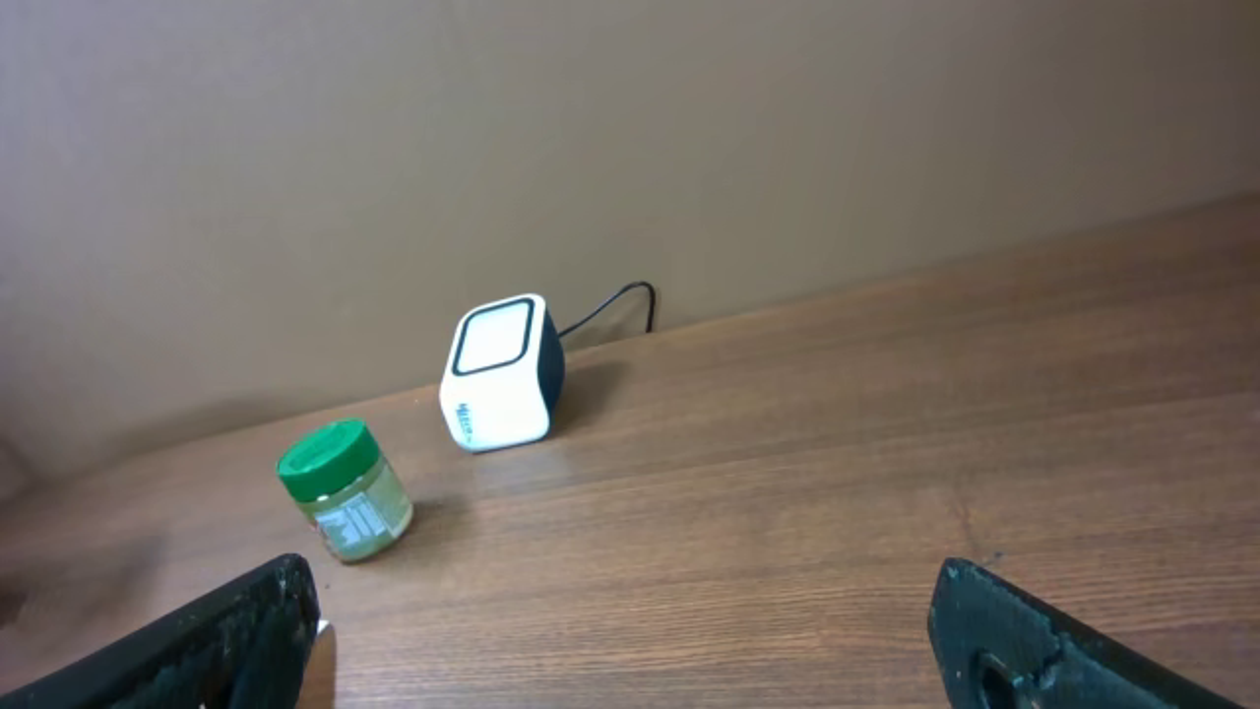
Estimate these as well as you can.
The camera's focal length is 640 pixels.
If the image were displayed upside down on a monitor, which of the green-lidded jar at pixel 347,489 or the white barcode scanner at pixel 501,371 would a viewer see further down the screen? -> the white barcode scanner
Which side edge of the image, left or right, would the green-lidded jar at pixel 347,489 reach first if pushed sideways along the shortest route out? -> left
